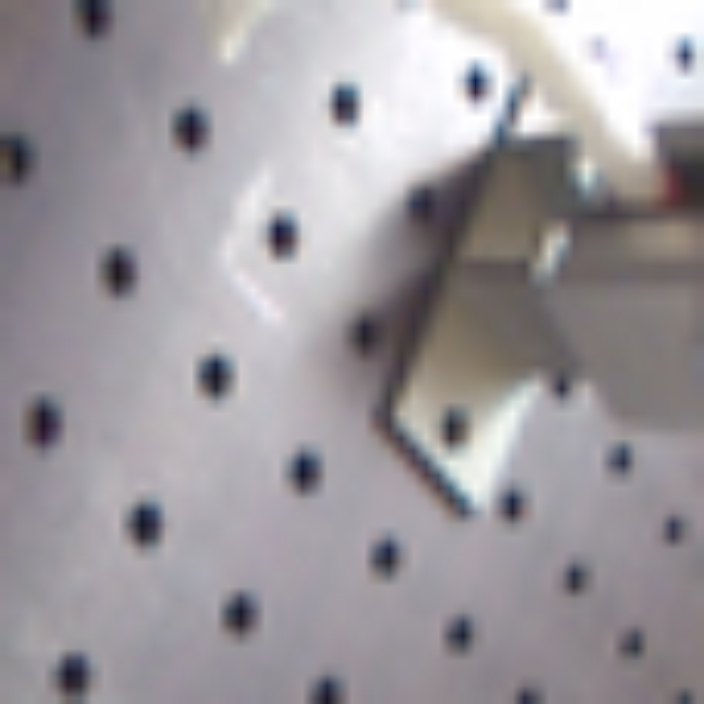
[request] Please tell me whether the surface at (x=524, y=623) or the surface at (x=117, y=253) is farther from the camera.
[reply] surface at (x=524, y=623)
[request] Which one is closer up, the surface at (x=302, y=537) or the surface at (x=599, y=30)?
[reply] surface at (x=302, y=537)
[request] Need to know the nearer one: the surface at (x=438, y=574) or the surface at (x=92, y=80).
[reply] surface at (x=92, y=80)
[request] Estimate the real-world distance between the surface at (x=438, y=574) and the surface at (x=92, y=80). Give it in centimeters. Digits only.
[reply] 10.8
